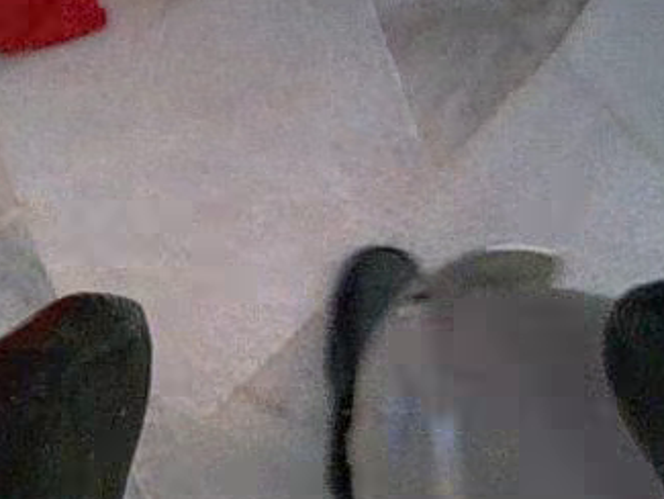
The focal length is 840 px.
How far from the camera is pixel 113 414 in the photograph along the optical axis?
87 mm

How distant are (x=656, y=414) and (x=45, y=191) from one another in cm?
56.0

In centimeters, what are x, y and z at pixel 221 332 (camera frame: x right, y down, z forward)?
(-8.0, 6.0, 59.6)

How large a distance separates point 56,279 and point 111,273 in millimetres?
41

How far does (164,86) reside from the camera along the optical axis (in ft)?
1.948

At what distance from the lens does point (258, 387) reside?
1.956ft

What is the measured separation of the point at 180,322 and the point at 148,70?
0.182 m

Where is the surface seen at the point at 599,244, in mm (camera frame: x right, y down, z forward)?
(198, -4, 613)

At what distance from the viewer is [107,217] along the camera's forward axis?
0.595 meters

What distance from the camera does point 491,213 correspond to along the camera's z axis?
1.993 ft

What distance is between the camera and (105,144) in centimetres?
59.4

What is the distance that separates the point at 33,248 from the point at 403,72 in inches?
11.66

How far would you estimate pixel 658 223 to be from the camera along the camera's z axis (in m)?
0.615

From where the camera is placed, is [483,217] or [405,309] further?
[483,217]

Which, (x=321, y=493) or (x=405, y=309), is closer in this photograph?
(x=405, y=309)

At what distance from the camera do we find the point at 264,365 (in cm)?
59.6

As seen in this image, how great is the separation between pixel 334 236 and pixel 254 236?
0.188 ft

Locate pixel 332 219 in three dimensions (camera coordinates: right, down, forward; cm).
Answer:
(0.0, -2.1, 59.9)

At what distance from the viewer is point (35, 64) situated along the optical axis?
592 mm

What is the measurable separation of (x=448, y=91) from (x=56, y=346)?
0.550 m
